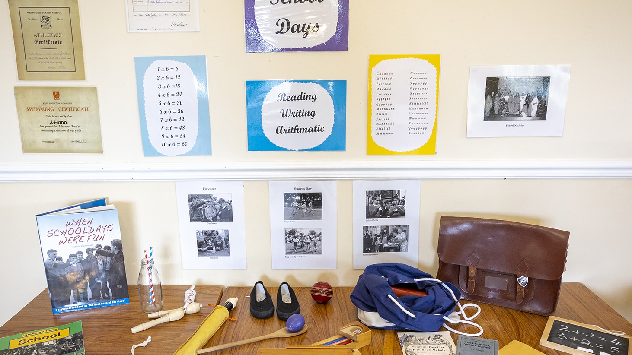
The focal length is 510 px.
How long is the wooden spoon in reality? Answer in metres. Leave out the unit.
0.30
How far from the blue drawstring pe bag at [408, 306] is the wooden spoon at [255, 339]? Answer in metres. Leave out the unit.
0.41
